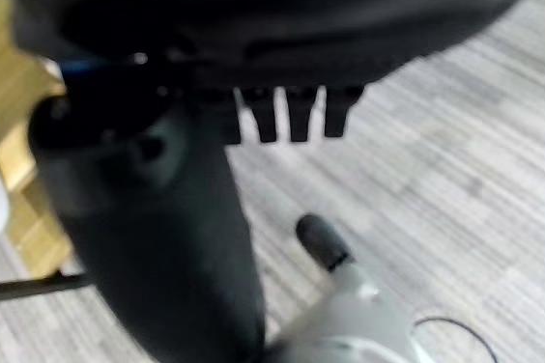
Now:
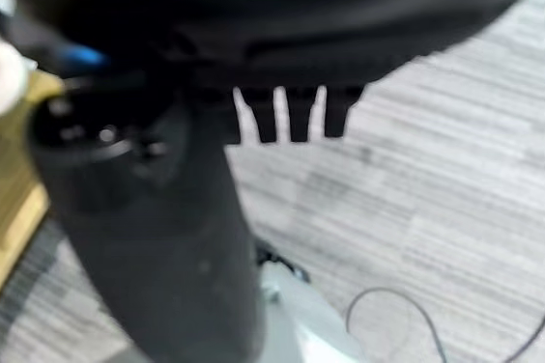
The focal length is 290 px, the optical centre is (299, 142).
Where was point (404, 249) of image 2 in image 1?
[486, 296]
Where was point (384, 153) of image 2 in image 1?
[492, 190]
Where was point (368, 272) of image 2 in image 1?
[440, 305]
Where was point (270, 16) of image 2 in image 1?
on the gripper
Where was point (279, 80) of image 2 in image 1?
on the gripper
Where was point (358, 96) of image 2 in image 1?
on the gripper
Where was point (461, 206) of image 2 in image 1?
out of view
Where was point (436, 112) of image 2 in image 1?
out of view
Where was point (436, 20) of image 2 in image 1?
on the gripper
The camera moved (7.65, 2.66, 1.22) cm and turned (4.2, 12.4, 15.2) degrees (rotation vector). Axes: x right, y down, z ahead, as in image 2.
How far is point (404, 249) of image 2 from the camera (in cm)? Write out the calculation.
In image 1: (486, 296)
Lens distortion: small
With the camera's turn undone = (486, 296) rotated by (-4.2, -12.4, -15.2) degrees = (444, 261)
Shift in x = 444 - 404 = 40 px
Pixels from centre = 444 - 299 = 145 px
Depth = (focal length × move right - pixels from centre × move ahead) / shift = (290 × 7.65 - 145 × 1.22) / 40 = (2218.5 - 176.9) / 40 = 2041.6 / 40 = 51.0 cm
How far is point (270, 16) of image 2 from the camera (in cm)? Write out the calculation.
In image 1: it moves with the camera, so can't triangulate
Estimated depth ≈ 5.1 cm
